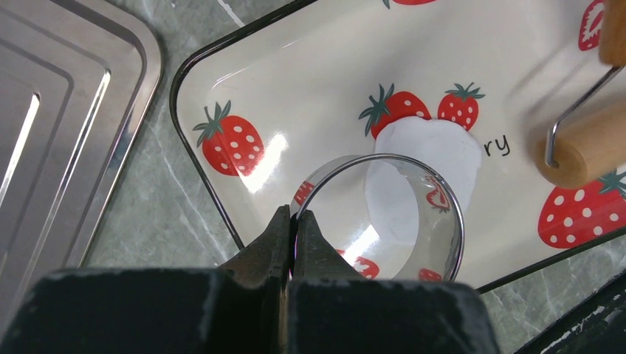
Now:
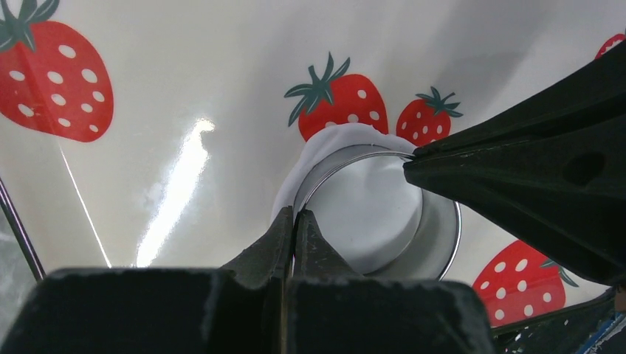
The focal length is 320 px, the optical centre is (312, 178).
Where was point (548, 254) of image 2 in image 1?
moved
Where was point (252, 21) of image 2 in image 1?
out of view
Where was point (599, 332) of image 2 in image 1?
out of view
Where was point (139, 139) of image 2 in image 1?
[402, 45]
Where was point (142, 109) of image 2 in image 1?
[410, 28]
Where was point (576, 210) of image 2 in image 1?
out of view
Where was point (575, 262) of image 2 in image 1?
moved
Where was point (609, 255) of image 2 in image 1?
out of view
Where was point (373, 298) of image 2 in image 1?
on the gripper
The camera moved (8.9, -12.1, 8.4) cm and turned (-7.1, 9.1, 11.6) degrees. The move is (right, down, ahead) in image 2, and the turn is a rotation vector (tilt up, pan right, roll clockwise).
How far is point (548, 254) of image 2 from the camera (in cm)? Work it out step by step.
In image 1: it moved, so can't triangulate
Depth ≈ 11.7 cm
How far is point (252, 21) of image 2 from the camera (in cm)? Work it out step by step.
In image 1: out of view, so can't triangulate
Depth ≈ 14.7 cm
